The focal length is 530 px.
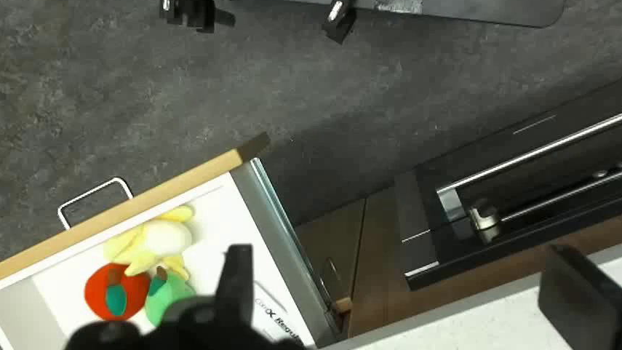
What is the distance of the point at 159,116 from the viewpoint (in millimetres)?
1441

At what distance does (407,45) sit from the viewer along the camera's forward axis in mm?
1295

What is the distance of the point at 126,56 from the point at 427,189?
35.58 inches

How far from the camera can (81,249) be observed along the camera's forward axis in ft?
2.085

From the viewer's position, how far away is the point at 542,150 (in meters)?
0.769

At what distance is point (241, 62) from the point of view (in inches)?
53.78

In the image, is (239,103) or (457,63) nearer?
(457,63)

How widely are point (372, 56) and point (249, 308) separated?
123.3 cm

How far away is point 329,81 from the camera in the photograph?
134.2cm

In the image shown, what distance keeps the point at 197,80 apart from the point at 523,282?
3.544 feet

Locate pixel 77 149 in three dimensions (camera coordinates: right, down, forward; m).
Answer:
(-0.670, -0.073, 1.510)

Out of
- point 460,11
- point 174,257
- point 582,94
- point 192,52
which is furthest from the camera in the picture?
point 192,52

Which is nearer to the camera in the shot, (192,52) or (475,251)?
(475,251)

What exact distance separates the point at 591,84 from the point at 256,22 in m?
0.801

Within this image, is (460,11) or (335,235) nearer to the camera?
(460,11)

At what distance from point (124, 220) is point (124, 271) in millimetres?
114

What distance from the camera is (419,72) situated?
1.305m

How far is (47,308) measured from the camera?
778 millimetres

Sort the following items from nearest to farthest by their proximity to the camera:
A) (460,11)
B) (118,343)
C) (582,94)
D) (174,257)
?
(118,343), (460,11), (174,257), (582,94)

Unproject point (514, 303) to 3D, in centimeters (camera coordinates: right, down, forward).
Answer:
(18.8, 11.9, 49.7)

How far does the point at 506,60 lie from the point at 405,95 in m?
0.241

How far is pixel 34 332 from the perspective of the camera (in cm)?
74.4

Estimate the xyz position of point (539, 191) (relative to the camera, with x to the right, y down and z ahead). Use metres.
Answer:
(0.295, 0.022, 0.703)
